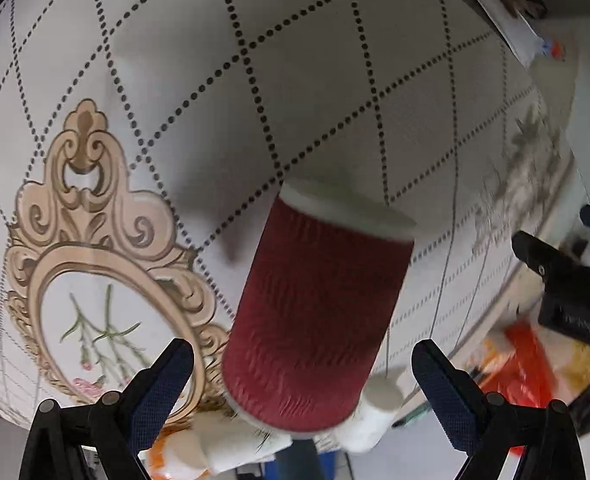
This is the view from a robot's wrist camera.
(1) What's the distance from my viewpoint to the spot at (227,155)? Measure in meters. Leave out the unit.
Solution: 0.138
(2) distance camera the spot at (213,242)
Measure in meters. Leave out the unit.
Solution: 0.164
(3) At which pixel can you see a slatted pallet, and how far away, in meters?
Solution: not in view
(4) As seen in the photo, which lies farther from the camera: the table near (304,80) or the spot at (497,195)?
Solution: spot at (497,195)
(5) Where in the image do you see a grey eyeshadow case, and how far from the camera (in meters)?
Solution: not in view
